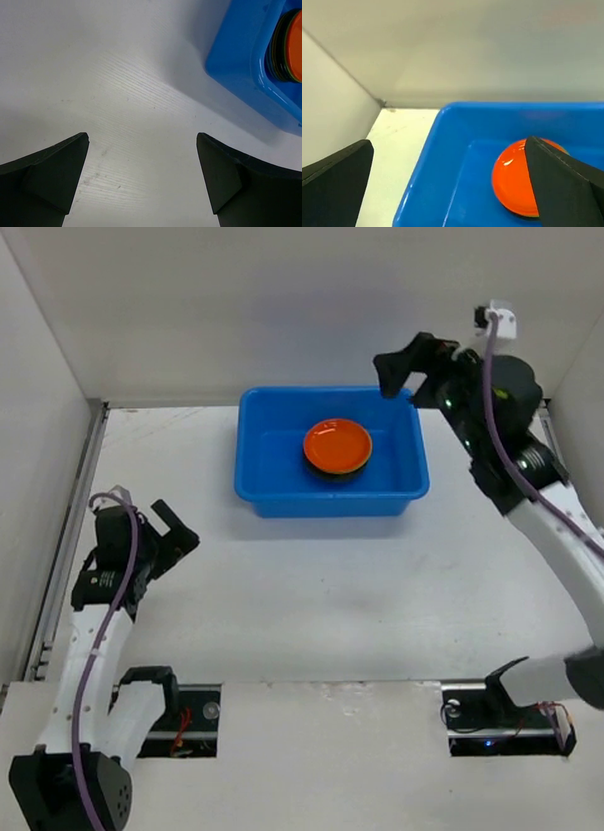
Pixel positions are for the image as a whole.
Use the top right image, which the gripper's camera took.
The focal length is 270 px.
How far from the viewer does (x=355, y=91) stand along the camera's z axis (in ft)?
3.033

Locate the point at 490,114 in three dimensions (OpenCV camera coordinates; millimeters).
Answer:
(79, 2, 562)

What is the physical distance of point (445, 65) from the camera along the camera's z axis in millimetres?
659

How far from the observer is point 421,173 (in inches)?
20.86

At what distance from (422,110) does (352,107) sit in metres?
0.264

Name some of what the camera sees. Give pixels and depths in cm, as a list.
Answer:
- plastic bin (442, 209): 56.3 cm

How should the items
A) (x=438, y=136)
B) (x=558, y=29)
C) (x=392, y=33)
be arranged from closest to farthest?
(x=558, y=29), (x=438, y=136), (x=392, y=33)

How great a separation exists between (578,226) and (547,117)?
1.443ft

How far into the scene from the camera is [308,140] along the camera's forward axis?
0.794m

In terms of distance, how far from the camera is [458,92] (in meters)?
0.741

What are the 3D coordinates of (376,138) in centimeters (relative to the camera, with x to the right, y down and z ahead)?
(-24.4, 7.8, 85.5)

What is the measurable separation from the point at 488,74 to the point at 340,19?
1.276 ft

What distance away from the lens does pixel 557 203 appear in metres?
0.102

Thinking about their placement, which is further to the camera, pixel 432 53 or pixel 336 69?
pixel 336 69

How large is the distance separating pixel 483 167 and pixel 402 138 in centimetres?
29.4

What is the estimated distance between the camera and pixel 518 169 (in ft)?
1.736

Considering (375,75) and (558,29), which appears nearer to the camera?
(558,29)

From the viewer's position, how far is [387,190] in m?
0.708
